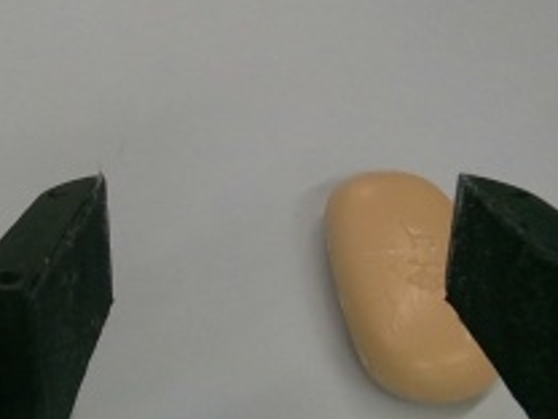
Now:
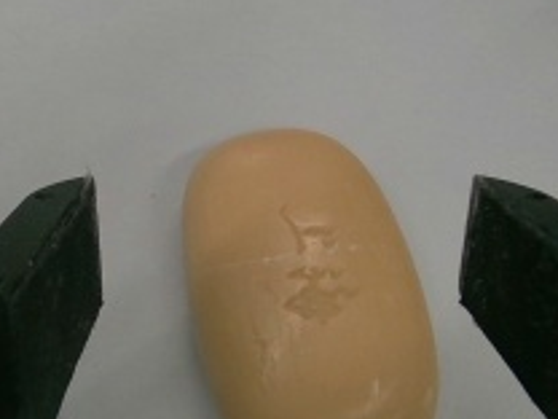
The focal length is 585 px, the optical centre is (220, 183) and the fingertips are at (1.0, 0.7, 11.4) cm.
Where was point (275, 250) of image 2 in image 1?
[397, 246]
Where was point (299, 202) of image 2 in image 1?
[410, 217]
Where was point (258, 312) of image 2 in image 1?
[388, 283]
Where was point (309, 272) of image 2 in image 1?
[421, 261]
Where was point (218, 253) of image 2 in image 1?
[358, 246]
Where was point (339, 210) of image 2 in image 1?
[437, 224]
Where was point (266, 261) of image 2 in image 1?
[392, 252]
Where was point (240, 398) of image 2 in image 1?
[377, 337]
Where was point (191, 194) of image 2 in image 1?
[332, 209]
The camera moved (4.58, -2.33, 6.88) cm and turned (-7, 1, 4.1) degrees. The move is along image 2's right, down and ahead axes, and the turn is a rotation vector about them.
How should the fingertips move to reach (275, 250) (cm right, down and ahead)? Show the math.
Same point in image 1: (397, 246)
Lens distortion: small
With the camera's turn undone = (397, 246) rotated by (7, -1, -4.1) degrees = (387, 162)
Disparity in x = 387 − 275 = 112 px
Pixels from centre = 387 − 220 = 167 px
Depth = (focal length × move right − pixels from centre × move ahead) / disparity = (585 × 4.58 − 167 × 6.88) / 112 = (2679.3 − 1148.96) / 112 = 1530.34 / 112 = 13.7 cm
Right of the camera = (x − centre x) × depth / focal length = (275 − 220) × 13.7 / 585 = 1.3 cm
Down from the camera = (y − centre y) × depth / focal length = (250 − 183) × 13.7 / 585 = 1.6 cm
Offset = (right, down, depth) − fingertips = (1.3, 1.6, 13.7) − (1.0, 0.7, 11.4) = (0.3, 0.9, 2.3) cm
Between the fingers? no
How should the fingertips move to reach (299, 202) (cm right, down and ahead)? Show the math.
Same point in image 1: (410, 217)
Lens distortion: small
With the camera's turn undone = (410, 217) rotated by (7, -1, -4.1) degrees = (398, 132)
Disparity in x = 398 − 299 = 99 px
Pixels from centre = 398 − 220 = 178 px
Depth = (focal length × move right − pixels from centre × move ahead) / disparity = (585 × 4.58 − 178 × 6.88) / 99 = (2679.3 − 1224.64) / 99 = 1454.66 / 99 = 14.7 cm
Right of the camera = (x − centre x) × depth / focal length = (299 − 220) × 14.7 / 585 = 2.0 cm
Down from the camera = (y − centre y) × depth / focal length = (202 − 183) × 14.7 / 585 = 0.5 cm
Offset = (right, down, depth) − fingertips = (2.0, 0.5, 14.7) − (1.0, 0.7, 11.4) = (1.0, -0.2, 3.3) cm
Between the fingers? no
